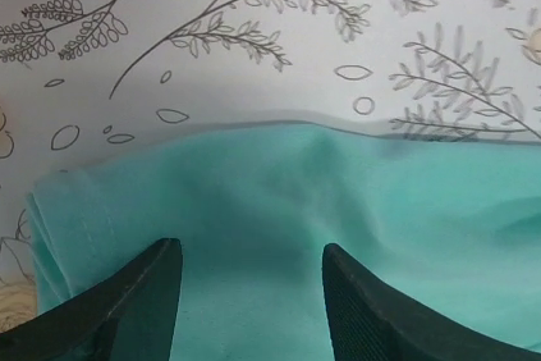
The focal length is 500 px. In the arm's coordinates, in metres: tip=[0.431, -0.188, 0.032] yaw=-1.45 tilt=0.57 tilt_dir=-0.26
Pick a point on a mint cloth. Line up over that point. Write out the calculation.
Mint cloth: pixel (536, 245)
Spot straight below the gripper: (241, 241)
Offset right in the image ≈ 0.108 m
Offset up in the image ≈ -0.011 m
Image right, in the arm's axes = (cos(yaw), sin(yaw)) = (cos(-1.45), sin(-1.45)) = (0.121, -0.993)
Image up, in the arm's axes = (-sin(yaw), cos(yaw)) = (0.993, 0.121)
Move = offset right × image right + offset up × image up = 0.108 × (0.121, -0.993) + (-0.011) × (0.993, 0.121) = (0.002, -0.109) m
Goal = tip + move = (0.431, -0.188) + (0.002, -0.109) = (0.433, -0.297) m
Distance to move = √(0.002² + (-0.109)²) = 0.109 m
Lined up to begin with (within 0.02 m)? 0.109 ≥ 0.02, so no
